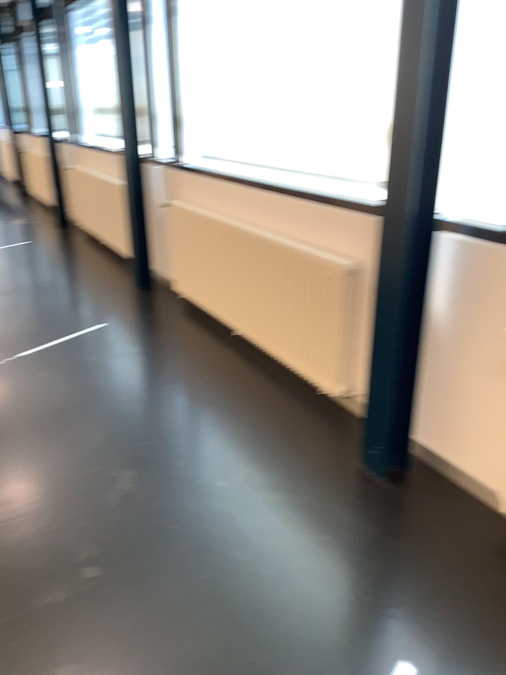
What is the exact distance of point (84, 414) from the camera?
3.07m

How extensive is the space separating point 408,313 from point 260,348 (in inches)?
44.9

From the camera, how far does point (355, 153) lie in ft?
6.83

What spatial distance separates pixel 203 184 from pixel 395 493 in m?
2.41

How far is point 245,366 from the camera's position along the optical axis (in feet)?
11.9

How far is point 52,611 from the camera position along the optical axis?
1859 mm

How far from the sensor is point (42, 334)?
4.05 metres

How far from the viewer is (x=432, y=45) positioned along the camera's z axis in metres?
1.95

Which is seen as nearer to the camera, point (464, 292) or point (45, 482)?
point (464, 292)

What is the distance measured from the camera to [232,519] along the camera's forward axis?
228 centimetres

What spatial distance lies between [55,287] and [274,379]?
2.55 metres

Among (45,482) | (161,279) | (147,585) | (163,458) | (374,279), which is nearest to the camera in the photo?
(147,585)

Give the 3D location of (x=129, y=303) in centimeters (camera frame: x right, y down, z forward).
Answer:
(-103, -22, 468)

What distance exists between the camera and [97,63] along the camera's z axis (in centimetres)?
462

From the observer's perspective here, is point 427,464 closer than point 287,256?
Yes

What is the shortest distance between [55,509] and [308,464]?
1.13m

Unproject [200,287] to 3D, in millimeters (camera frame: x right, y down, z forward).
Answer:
(-361, -299, 3912)

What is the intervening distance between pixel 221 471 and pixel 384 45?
1.87 m

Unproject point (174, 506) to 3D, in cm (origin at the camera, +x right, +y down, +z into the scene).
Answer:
(-33, 74, 236)

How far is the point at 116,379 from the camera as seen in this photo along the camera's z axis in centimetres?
345

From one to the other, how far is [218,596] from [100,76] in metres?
4.21

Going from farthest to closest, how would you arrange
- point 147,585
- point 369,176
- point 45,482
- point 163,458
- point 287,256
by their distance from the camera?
point 287,256, point 163,458, point 45,482, point 369,176, point 147,585
